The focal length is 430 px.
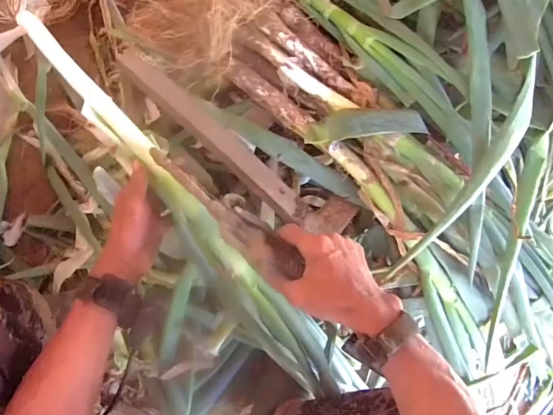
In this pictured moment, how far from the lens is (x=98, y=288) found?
410 mm

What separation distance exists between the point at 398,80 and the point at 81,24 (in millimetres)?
696

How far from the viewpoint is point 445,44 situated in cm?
57.5

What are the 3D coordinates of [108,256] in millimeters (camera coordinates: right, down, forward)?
(-184, 55, 446)

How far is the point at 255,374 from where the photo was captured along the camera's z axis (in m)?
0.844

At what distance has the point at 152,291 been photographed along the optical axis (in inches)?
30.55

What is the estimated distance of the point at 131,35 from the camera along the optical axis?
0.522 meters

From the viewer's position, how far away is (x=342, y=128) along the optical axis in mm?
520

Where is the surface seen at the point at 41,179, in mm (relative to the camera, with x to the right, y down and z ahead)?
(-471, -58, 772)

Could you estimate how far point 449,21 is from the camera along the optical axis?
1.882 ft

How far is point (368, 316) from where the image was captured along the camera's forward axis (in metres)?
0.413

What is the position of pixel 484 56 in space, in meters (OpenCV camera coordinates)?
(0.265, -0.179, 0.462)

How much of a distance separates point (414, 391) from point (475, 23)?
41.6 cm

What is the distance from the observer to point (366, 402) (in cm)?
50.4

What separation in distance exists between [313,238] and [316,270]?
35 mm
